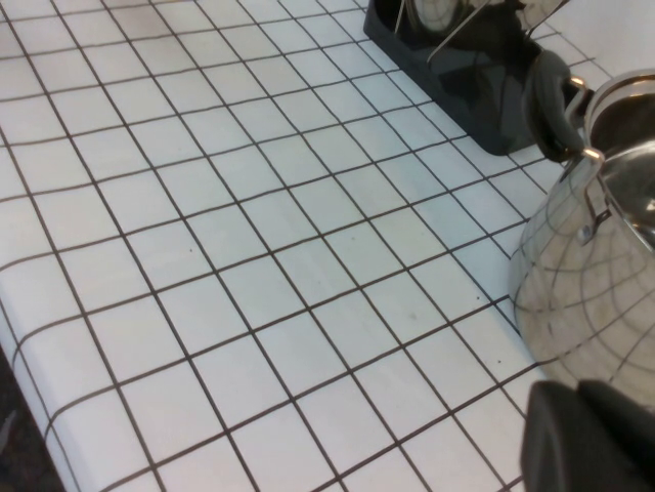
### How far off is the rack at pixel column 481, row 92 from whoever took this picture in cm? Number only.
53.9

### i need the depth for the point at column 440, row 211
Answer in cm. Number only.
46.0

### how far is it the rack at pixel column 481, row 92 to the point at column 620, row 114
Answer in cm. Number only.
16.3

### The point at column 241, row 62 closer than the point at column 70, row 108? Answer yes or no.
No.

